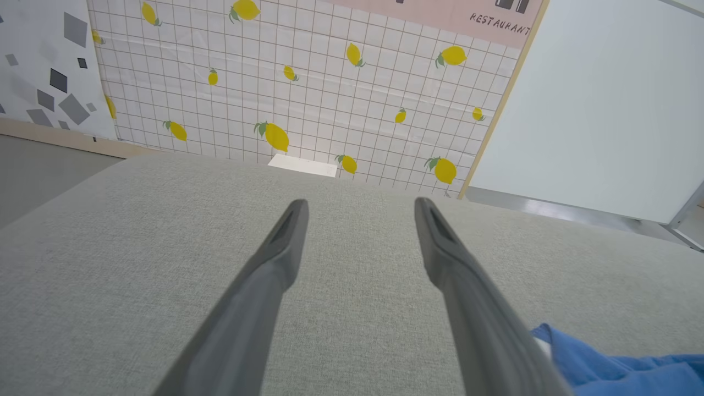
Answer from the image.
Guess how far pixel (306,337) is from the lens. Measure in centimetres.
19.6 cm, roughly.
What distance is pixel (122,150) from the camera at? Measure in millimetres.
991 mm.
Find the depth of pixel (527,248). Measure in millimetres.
343 mm.
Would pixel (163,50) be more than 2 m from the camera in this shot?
Nope
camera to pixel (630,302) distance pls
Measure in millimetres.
Close to 286 mm.
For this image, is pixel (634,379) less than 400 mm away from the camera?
Yep
